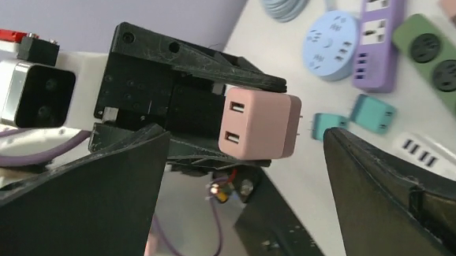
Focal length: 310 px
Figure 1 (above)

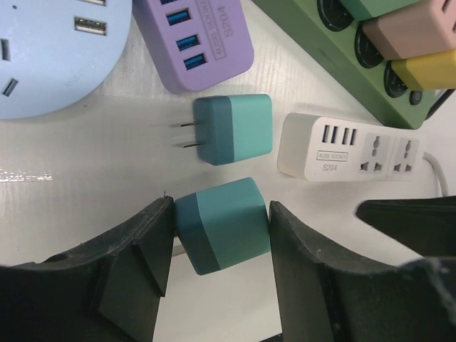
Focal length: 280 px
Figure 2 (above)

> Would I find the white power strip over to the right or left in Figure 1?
right
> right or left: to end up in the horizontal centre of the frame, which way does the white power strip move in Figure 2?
left
